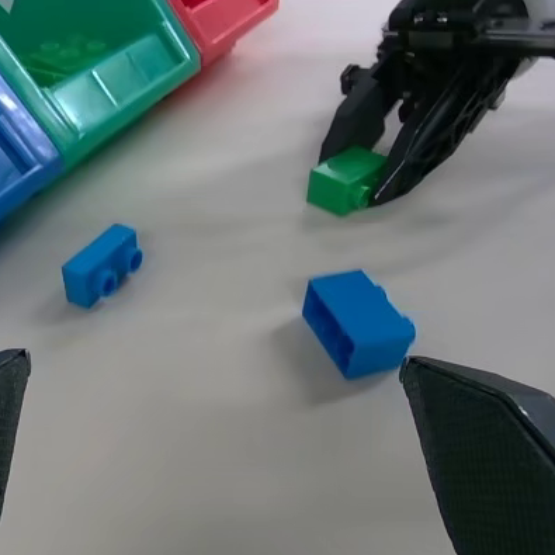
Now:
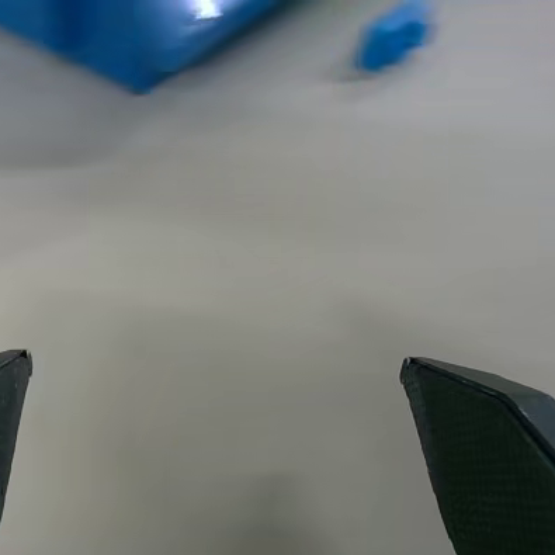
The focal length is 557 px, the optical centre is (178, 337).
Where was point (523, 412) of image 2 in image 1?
on the gripper
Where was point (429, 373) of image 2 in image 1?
on the gripper
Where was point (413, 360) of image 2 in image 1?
on the gripper
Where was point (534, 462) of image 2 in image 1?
on the gripper
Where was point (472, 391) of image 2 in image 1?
on the gripper
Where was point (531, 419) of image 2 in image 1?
on the gripper
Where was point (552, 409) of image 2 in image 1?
on the gripper
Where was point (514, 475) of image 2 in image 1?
on the gripper
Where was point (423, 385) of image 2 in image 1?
on the gripper
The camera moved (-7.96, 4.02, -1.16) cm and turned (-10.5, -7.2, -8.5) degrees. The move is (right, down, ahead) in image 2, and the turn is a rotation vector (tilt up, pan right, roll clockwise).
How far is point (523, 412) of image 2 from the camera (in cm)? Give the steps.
Same point in image 1: it moves with the camera, so can't triangulate
Estimated depth ≈ 7.0 cm
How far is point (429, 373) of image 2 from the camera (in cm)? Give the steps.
Same point in image 1: it moves with the camera, so can't triangulate
Estimated depth ≈ 9.1 cm
